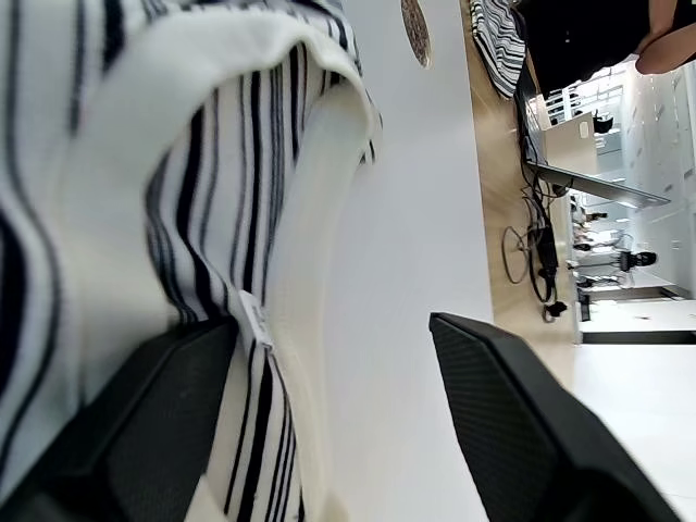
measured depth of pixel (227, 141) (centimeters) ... 10
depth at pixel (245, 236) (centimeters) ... 11
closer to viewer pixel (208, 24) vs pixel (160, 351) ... pixel (160, 351)
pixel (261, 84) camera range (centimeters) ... 11
